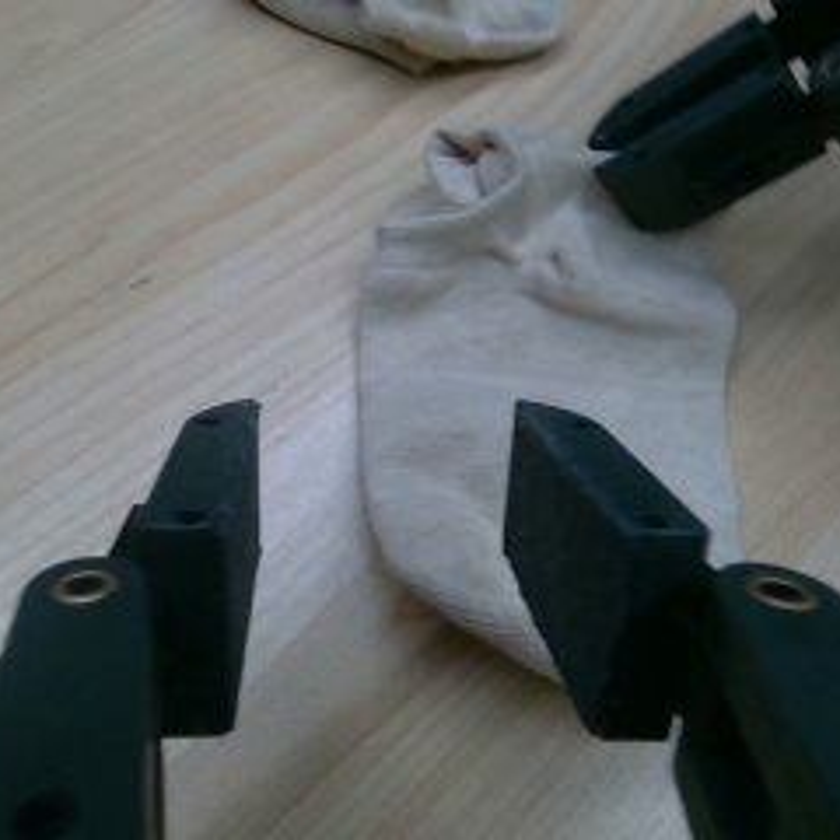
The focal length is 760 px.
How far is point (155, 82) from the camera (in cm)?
24.4
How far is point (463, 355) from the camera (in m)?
0.179
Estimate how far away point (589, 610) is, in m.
0.079
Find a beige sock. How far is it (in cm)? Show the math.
Pixel: (537, 306)
Endpoints: (360, 406), (724, 395)
Apparent size = sqrt((724 - 360)**2 + (406 - 395)**2) = 364 px
Physical size ~ 8.3 cm
Distance = focal length * physical size / apparent size = 760 * 8.3 / 364 = 17.3 cm
